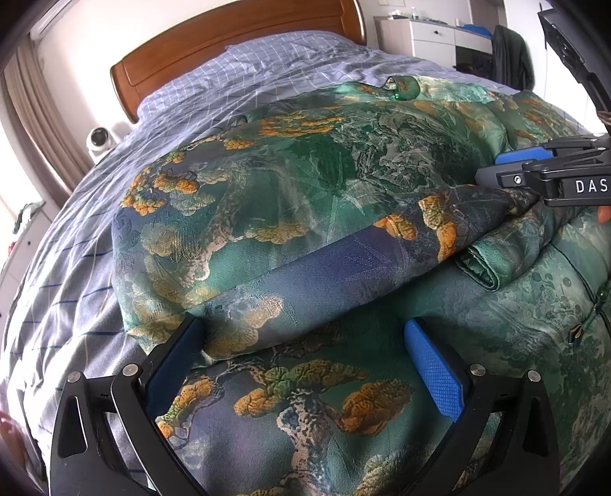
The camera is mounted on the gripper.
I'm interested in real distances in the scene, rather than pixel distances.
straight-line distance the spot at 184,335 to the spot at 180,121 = 25.7 in.
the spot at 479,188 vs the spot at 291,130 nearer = The spot at 479,188.
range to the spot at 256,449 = 2.7 in.
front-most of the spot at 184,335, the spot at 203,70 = The spot at 184,335.
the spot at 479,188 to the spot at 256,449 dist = 6.5 in.
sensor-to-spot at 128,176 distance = 12.3 in.
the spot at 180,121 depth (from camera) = 20.2 in.
